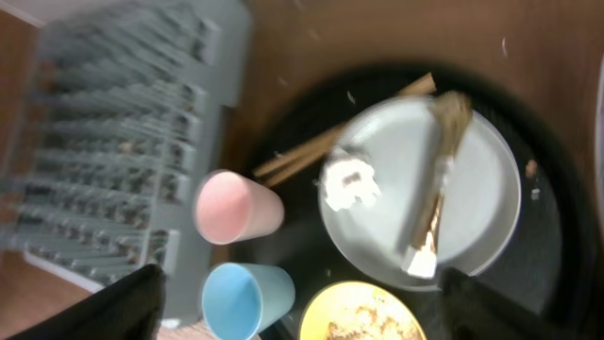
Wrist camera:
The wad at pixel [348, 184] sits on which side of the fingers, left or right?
right
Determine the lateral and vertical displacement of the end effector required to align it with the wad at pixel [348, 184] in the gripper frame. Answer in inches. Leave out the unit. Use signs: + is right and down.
[2.1, 3.5]
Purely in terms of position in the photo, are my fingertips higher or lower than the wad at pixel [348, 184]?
lower
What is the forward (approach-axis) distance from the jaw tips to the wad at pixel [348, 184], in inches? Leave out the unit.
9.4
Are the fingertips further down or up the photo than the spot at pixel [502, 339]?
up
